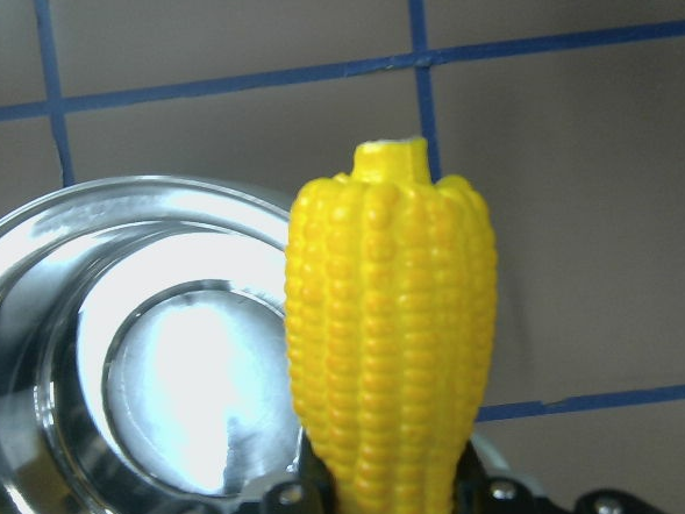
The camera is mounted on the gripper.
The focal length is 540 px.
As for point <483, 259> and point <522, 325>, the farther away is point <522, 325>.
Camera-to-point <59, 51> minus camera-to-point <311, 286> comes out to 0.213 m.
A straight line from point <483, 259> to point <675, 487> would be 0.327 m long.
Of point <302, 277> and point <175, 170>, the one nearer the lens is point <302, 277>.
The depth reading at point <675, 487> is 0.351 m.
